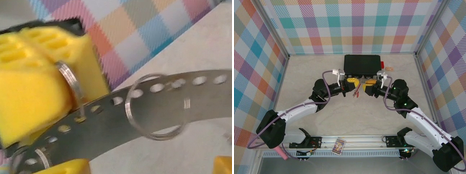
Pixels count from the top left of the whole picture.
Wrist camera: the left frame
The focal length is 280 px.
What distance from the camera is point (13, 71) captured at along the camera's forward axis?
107 millimetres

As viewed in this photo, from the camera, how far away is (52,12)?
0.719 m

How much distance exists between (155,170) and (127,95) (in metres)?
0.412

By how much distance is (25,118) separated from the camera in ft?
0.359

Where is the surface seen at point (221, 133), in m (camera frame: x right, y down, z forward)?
(0.178, 0.079, 0.467)

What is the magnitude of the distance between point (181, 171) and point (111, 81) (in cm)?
42.9

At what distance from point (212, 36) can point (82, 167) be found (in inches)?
27.36

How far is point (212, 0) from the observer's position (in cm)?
88.0

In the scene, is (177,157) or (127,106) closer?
(127,106)

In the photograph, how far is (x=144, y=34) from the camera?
83.3cm

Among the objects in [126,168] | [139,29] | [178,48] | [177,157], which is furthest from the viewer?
[139,29]

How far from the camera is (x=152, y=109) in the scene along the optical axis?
0.361 ft

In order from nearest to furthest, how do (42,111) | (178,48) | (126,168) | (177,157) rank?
(42,111) < (177,157) < (126,168) < (178,48)

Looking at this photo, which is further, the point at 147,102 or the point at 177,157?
the point at 177,157

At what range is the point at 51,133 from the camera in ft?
0.358

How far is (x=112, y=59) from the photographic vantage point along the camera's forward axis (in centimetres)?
82.0

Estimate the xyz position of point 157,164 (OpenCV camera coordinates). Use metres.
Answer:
(0.073, 0.134, 0.499)

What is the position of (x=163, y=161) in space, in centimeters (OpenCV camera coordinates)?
(8.4, 12.8, 49.5)

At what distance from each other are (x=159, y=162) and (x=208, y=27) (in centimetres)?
43.4

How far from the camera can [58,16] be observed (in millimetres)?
727

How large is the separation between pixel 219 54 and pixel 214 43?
5.6 cm

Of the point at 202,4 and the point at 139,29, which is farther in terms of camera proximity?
the point at 202,4

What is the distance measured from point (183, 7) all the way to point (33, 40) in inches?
31.32
